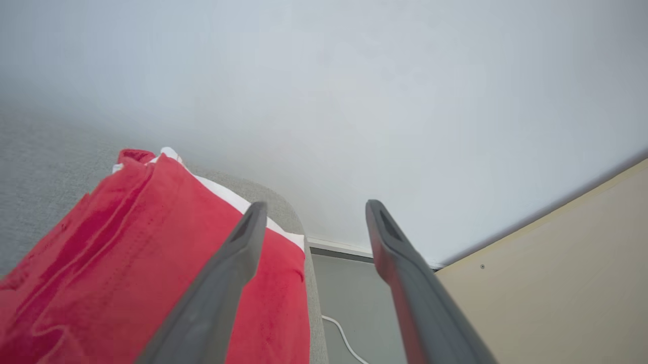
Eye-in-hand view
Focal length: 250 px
depth reading for point (x=99, y=86) (cm)	31.5
point (x=99, y=86)–point (x=69, y=70) distance (cm)	3.4
point (x=530, y=129) z distance from camera (cm)	43.8
point (x=69, y=70) observed depth (cm)	29.5
point (x=510, y=83) camera range (cm)	37.6
